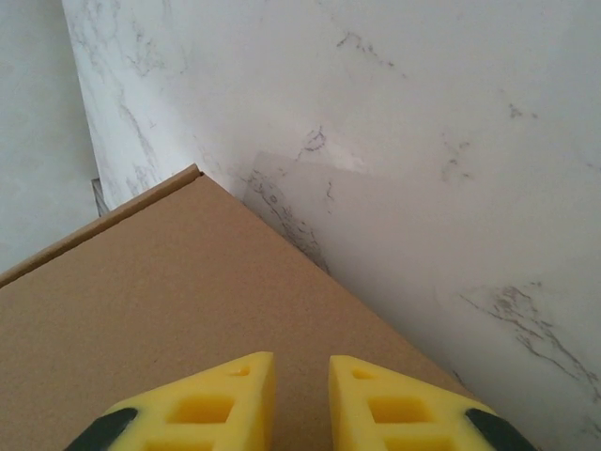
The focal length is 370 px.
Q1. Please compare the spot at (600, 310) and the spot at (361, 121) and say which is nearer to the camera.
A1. The spot at (600, 310) sits closer.

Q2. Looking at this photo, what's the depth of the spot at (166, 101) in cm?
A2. The camera is 25.2 cm from the spot at (166, 101).

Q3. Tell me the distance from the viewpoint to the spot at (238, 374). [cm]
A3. It's 7.8 cm away.

